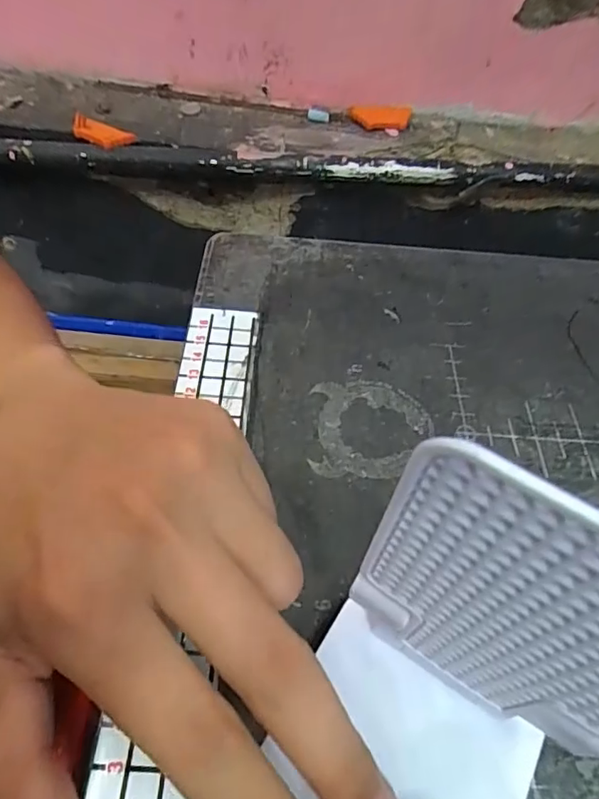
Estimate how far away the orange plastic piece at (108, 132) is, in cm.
55.6
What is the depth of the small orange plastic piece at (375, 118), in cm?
61.3
